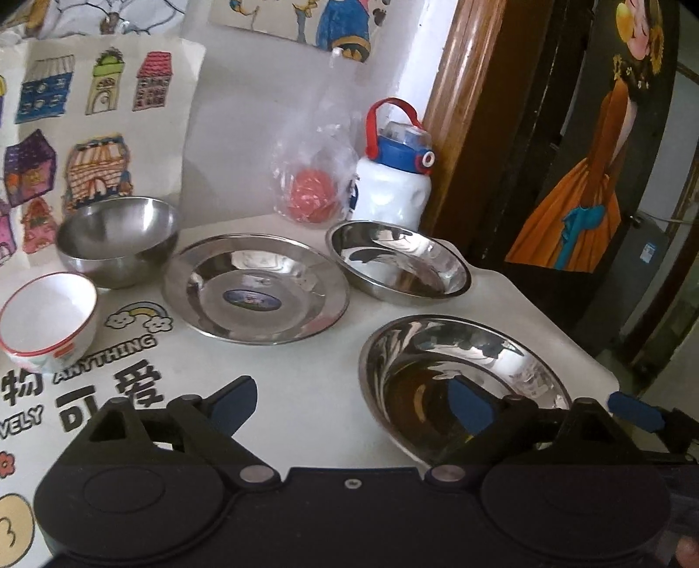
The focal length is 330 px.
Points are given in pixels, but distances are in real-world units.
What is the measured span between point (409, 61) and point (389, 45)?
0.055 meters

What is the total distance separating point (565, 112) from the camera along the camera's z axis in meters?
0.529

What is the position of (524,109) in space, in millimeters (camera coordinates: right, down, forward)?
(345, -385, 505)

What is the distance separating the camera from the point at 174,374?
190mm

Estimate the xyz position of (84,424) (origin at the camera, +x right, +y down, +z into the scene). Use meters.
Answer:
(-0.160, 0.073, 0.136)

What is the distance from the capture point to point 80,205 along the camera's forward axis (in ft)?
0.764

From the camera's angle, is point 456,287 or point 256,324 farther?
point 456,287

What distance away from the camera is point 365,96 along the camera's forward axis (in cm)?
42.8

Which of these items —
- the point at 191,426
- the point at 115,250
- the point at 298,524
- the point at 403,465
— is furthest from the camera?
the point at 115,250

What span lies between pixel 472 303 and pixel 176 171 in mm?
365

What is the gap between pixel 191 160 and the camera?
31.1cm

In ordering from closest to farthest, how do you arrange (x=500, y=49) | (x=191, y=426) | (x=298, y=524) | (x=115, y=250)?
(x=298, y=524) → (x=191, y=426) → (x=115, y=250) → (x=500, y=49)

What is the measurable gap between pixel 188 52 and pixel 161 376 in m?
0.302

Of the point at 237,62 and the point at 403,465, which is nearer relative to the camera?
the point at 403,465

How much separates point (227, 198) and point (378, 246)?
0.648 feet

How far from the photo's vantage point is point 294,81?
1.107 ft

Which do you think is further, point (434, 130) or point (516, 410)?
point (434, 130)

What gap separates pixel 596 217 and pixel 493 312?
31.66 inches

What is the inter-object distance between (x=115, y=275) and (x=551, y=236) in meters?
0.940

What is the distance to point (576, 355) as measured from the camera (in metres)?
0.328

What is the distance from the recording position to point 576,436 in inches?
2.51

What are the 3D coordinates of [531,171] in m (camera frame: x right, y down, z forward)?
(0.395, -0.287, 0.604)

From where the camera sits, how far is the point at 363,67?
0.391m
